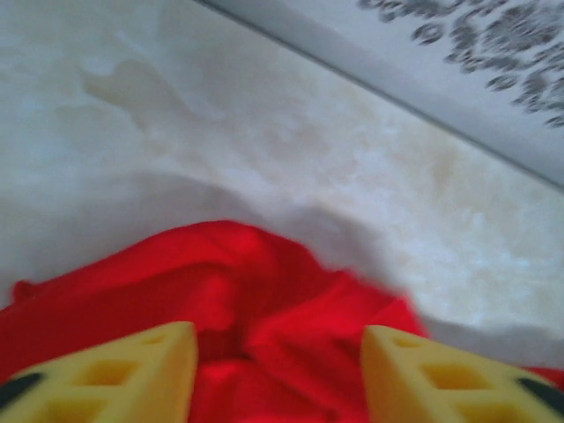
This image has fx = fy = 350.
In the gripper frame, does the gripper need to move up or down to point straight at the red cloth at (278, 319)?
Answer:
down
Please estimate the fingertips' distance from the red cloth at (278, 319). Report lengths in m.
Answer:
0.059
